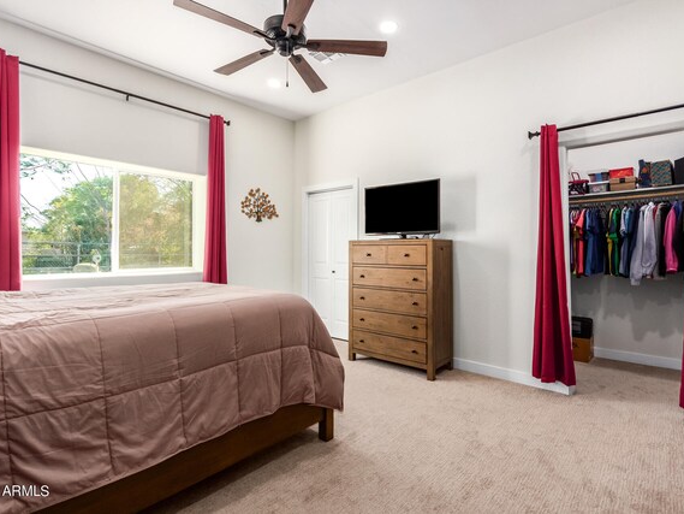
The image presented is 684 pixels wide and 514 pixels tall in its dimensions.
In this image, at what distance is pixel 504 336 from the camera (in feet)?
11.2

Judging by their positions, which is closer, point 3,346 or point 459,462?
point 3,346

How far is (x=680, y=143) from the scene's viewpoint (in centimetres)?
371

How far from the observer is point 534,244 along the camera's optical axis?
3227mm

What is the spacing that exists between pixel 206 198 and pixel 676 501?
4428 mm

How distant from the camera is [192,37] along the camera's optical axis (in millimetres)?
3290

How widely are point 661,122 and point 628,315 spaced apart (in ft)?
7.26

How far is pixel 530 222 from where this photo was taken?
324 centimetres

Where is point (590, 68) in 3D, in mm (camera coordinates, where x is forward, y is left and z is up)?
(2974, -1982, 1502)

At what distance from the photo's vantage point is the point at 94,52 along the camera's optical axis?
3.53 m

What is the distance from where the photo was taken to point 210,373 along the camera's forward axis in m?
1.69

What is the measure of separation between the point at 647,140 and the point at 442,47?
2.44 metres

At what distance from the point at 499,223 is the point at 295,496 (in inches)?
109

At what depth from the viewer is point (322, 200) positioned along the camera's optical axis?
16.8ft

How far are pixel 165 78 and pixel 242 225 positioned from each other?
1.77 metres

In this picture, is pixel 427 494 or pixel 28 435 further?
pixel 427 494

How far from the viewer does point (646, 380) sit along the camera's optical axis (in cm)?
328

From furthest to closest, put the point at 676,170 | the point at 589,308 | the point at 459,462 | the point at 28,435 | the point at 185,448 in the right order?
the point at 589,308 → the point at 676,170 → the point at 459,462 → the point at 185,448 → the point at 28,435

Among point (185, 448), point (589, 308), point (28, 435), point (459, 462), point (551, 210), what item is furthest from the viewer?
point (589, 308)

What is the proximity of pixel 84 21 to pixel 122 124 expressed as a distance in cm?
88

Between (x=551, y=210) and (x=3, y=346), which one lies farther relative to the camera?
(x=551, y=210)

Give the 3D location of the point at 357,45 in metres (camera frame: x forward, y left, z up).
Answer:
(2.40, -0.10, 1.34)

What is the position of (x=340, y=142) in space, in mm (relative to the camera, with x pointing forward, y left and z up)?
(4830, 12, 1455)
